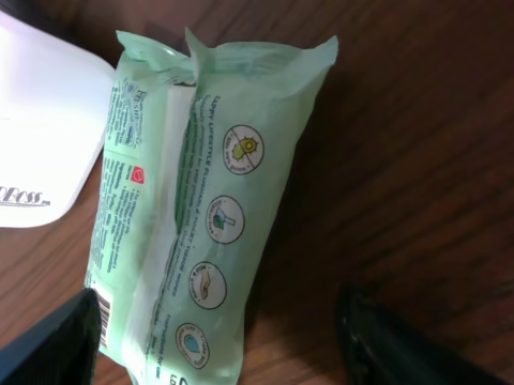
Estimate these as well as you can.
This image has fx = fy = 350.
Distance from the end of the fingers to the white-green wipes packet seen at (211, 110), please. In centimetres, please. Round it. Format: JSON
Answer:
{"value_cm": 6}
